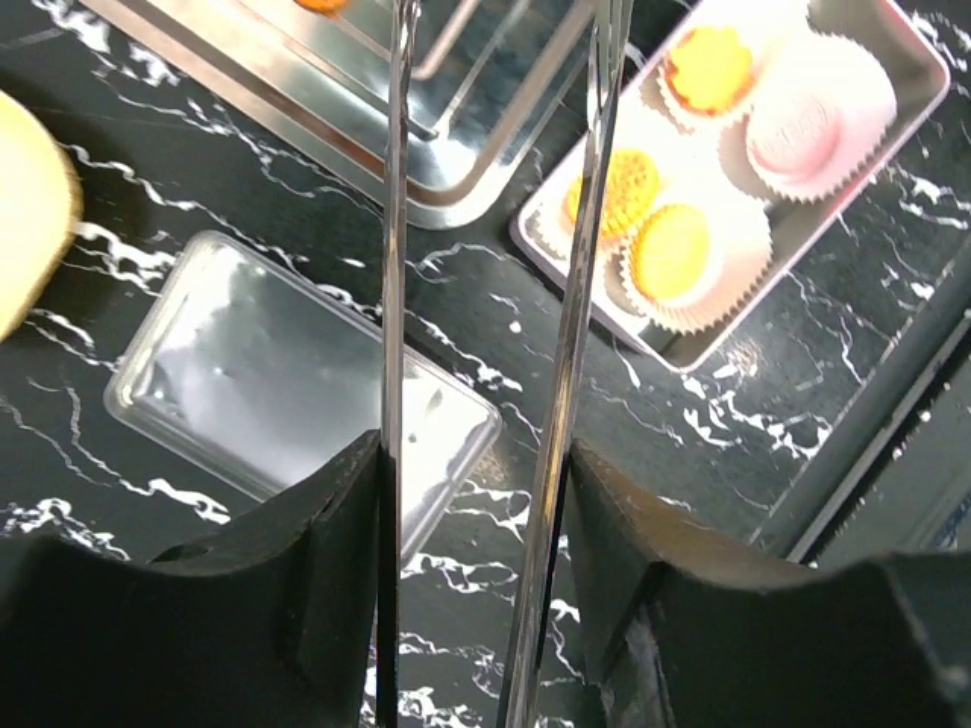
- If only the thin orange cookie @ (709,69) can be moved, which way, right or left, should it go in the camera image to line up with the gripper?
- Left
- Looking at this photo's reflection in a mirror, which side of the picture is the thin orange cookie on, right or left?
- Left
